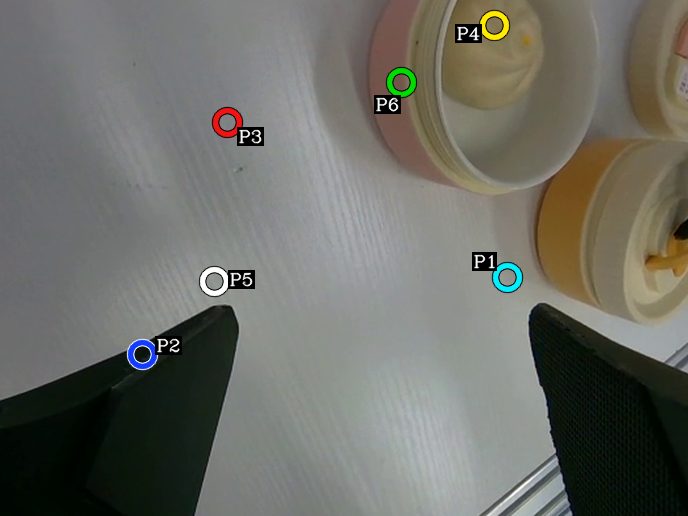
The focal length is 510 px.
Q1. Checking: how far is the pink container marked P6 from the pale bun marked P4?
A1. About 5.2 centimetres.

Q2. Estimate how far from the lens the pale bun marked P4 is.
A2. About 22.5 centimetres.

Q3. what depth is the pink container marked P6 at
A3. About 22.1 centimetres.

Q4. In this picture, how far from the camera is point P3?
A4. About 22.7 centimetres.

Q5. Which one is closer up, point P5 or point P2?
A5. Point P2.

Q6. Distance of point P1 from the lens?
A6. About 33.3 centimetres.

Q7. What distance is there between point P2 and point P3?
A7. About 14.4 centimetres.

